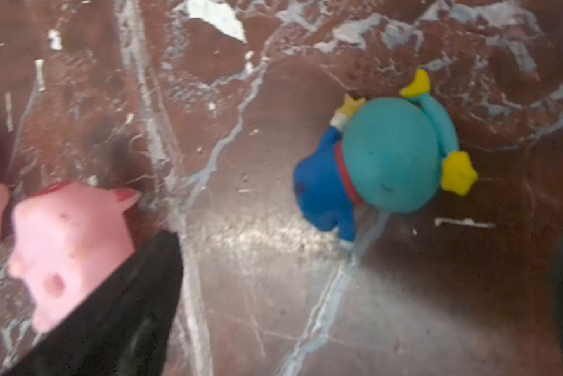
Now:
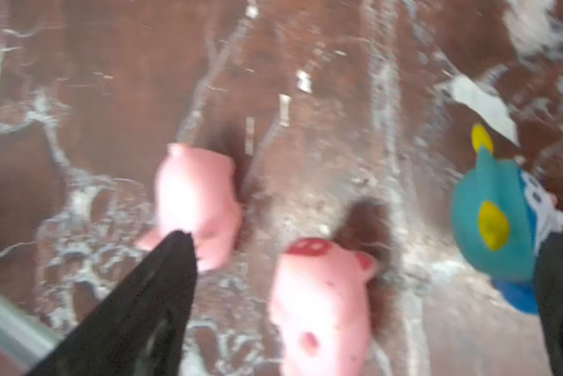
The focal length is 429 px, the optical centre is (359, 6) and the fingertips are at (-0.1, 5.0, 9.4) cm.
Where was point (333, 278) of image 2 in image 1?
[68, 210]
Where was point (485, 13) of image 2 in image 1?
out of view
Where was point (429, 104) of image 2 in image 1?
[170, 27]
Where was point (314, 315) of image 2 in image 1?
[52, 254]
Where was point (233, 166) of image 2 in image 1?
out of view
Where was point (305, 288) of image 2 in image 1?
[39, 228]
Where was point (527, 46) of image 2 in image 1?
out of view
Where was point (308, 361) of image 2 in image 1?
[56, 303]
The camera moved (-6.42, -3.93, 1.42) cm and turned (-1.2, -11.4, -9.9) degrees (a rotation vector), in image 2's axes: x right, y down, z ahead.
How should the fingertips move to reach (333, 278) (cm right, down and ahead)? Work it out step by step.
Same point in image 1: (68, 210)
Lens distortion: small
Without the rotation = (68, 210) rotated by (1.2, 11.4, 9.9) degrees = (155, 138)
Parallax in x = 155 − 333 = -178 px
Pixels from centre = 155 − 359 = -204 px
Depth = (focal length × move right − pixels from centre × move ahead) ÷ parallax = (429 × (-6.42) − (-204) × 1.42) ÷ (-178) = (-2754.18 − (-289.68)) ÷ (-178) = -2464.5 ÷ (-178) = 13.8 cm
Right of the camera ≈ -0.8 cm
Down from the camera ≈ 8.2 cm
Offset = (right, down, depth) − fingertips = (-0.8, 8.2, 13.8) − (-0.1, 5.0, 9.4) = (-0.7, 3.2, 4.4) cm
Between the fingers? no
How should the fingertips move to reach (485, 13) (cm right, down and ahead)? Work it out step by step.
Same point in image 1: out of view, so can't triangulate
Depth ≈ 15.3 cm
Right of the camera = (x − centre x) × depth ÷ focal length = (485 − 359) × 15.3 ÷ 429 = 4.5 cm
Down from the camera = (y − centre y) × depth ÷ focal length = (13 − 6) × 15.3 ÷ 429 = 0.2 cm
Offset = (right, down, depth) − fingertips = (4.5, 0.2, 15.3) − (-0.1, 5.0, 9.4) = (4.6, -4.8, 5.9) cm
Between the fingers? no
